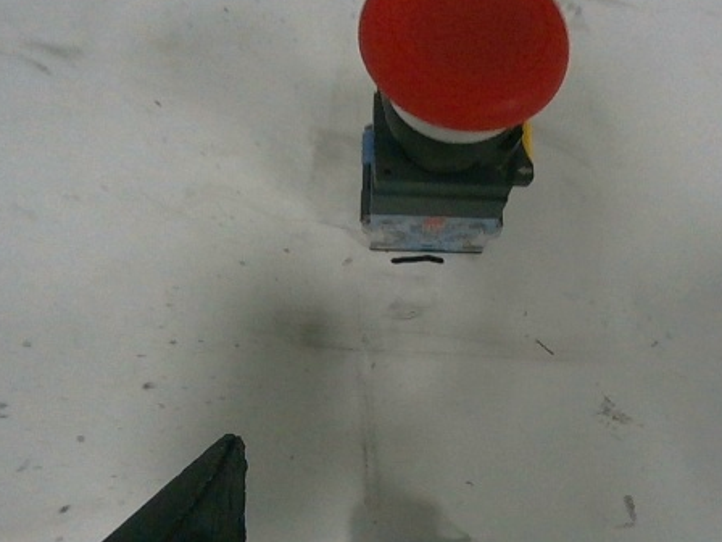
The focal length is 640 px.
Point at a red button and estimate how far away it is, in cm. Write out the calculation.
Position in the image: (464, 42)
Edge pixels: (360, 39), (568, 39)
Size in the image = 568 - 360 = 208 px
True size ~ 3.7 cm
Distance = focal length * true size / size in the image = 640 * 3.7 / 208 = 11.4 cm
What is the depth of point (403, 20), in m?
0.114
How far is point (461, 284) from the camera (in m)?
0.181
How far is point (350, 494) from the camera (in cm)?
16.1
